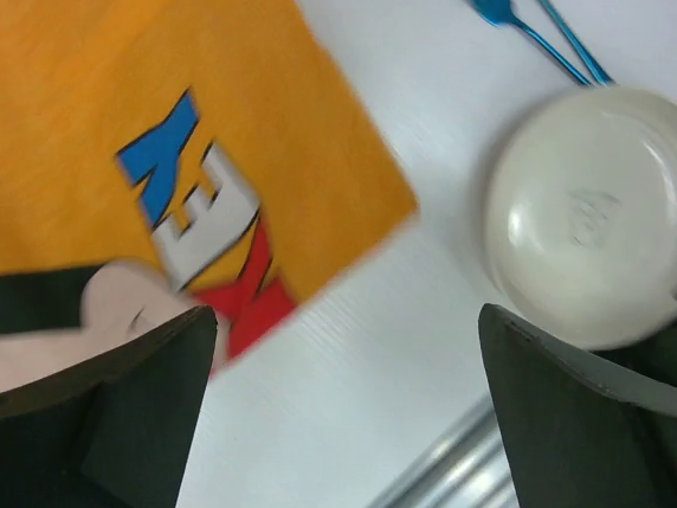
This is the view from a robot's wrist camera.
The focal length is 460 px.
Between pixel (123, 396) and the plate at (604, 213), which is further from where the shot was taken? the plate at (604, 213)
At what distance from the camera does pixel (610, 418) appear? about 73 millimeters
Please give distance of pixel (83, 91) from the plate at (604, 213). about 394 millimeters
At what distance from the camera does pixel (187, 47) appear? about 301 millimeters
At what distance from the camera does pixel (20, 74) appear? about 299 millimeters
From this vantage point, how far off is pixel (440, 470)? about 389 millimeters
